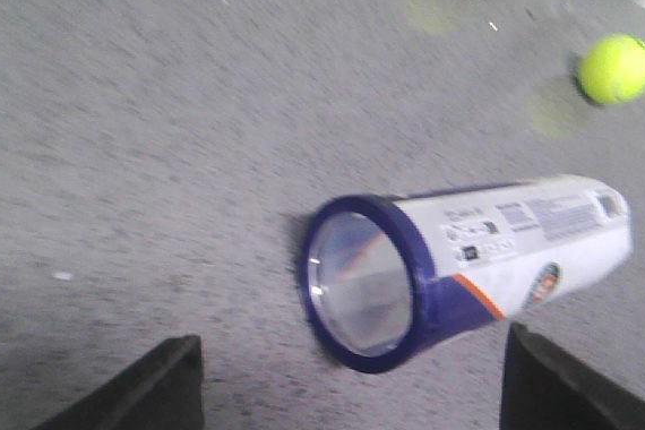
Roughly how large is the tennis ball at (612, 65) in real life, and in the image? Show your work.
Physical size: about 6.7 cm
Edges: (593, 46), (641, 94)
Size in pixels = sqrt((641 - 593)^2 + (94 - 46)^2) = 68 px
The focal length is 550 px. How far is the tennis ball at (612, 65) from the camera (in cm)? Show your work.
Distance = focal length * physical size / size in pixels = 550 * 6.7 / 68 = 54.2 cm
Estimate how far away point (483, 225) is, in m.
0.25
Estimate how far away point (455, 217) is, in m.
0.24
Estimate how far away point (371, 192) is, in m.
0.33
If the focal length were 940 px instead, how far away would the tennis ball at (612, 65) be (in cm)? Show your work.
Distance = focal length * physical size / size in pixels = 940 * 6.7 / 68 = 92.6 cm
